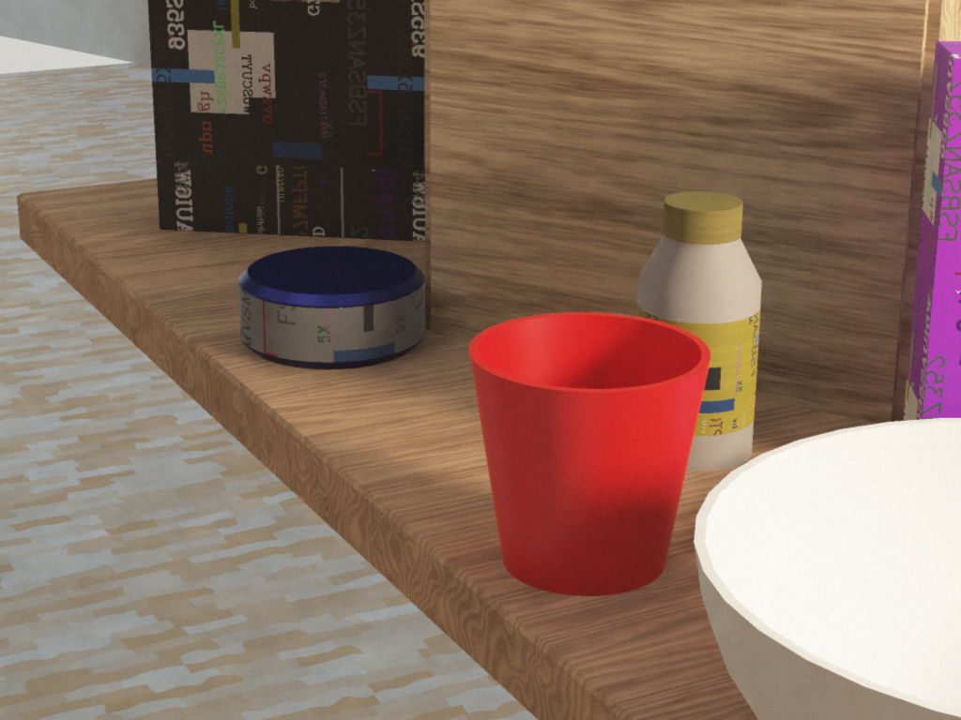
What distance separates the cup near (587, 446) from the camera? No need to be exact.
roughly 62 centimetres
How much extra depth does the point at (163, 38) have over the can near (332, 307)? No need to be exact.
roughly 19 centimetres
So how much further back is the point at (262, 250) than the point at (553, 323), then? No need to be exact.
roughly 35 centimetres
Depth estimate for the point at (889, 580), please. No need to be exact.
roughly 59 centimetres
I need to know: is the point at (410, 223) nearer the camera than the bottle near (714, 307) is? Return a boolean.
false
Distance of the bottle near (714, 307) relative to the cup near (587, 446)? No need to be exact.
roughly 13 centimetres
How far does the camera sit from the point at (347, 46)? No need to be exact.
roughly 102 centimetres
